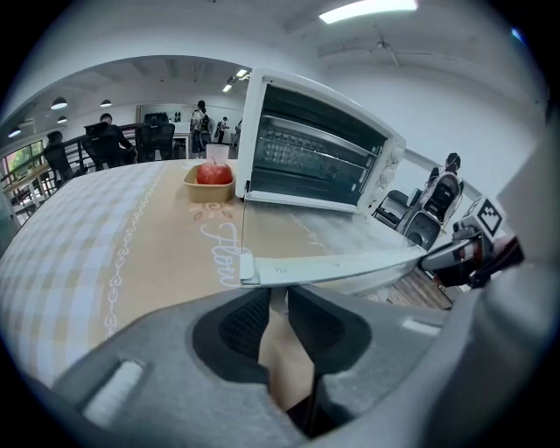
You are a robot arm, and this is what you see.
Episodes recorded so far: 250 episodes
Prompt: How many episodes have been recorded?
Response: So far, 250 episodes have been recorded.

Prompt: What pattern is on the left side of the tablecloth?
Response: Checkered, pale squares

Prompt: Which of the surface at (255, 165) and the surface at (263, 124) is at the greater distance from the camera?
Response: That's the surface at (255, 165).

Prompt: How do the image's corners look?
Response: Black, from fisheye vignetting

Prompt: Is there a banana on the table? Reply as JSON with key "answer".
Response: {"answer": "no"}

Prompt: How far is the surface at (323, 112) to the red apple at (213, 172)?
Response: About 256mm apart.

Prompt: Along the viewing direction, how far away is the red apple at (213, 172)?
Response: I'd estimate 244mm.

